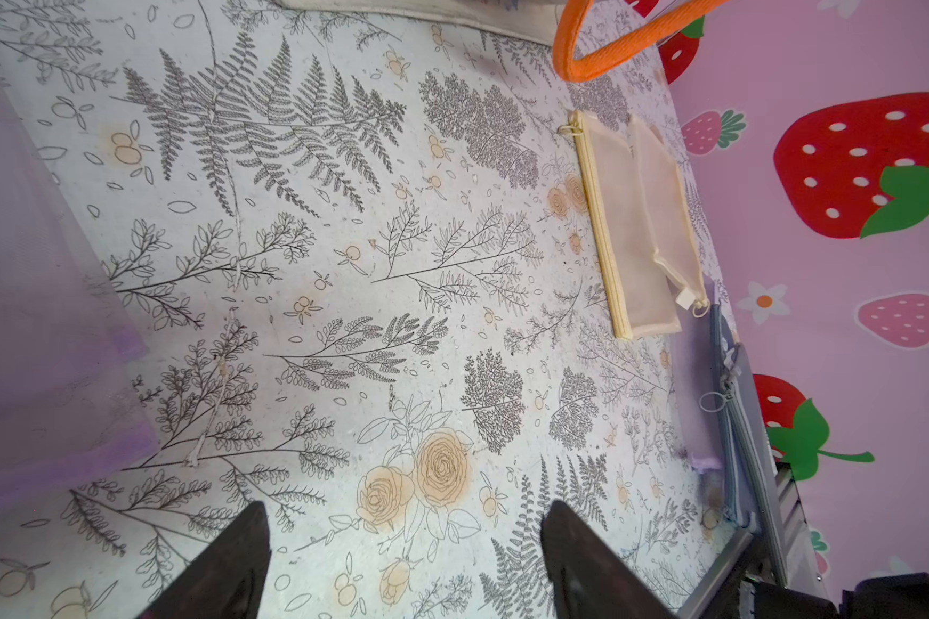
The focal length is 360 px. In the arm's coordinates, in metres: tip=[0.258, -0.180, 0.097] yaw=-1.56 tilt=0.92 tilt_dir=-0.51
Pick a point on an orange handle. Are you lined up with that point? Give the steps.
Orange handle: pixel (582, 69)
Spot straight below the gripper: (308, 477)
Error right in the picture ≈ 0.146 m
Error up in the picture ≈ 0.240 m
Picture right, in the arm's axes = (cos(yaw), sin(yaw)) = (cos(-1.56), sin(-1.56)) = (0.011, -1.000)
Picture up, in the arm's axes = (-sin(yaw), cos(yaw)) = (1.000, 0.011)
Move = error right × picture right + error up × picture up = 0.146 × (0.011, -1.000) + 0.240 × (1.000, 0.011) = (0.242, -0.143) m
New position = tip + move = (0.258, -0.180) + (0.242, -0.143) = (0.500, -0.323) m
Distance to move = √(0.242² + (-0.143)²) = 0.281 m
Lined up (within 0.02 m)? 0.281 ≥ 0.02, so no
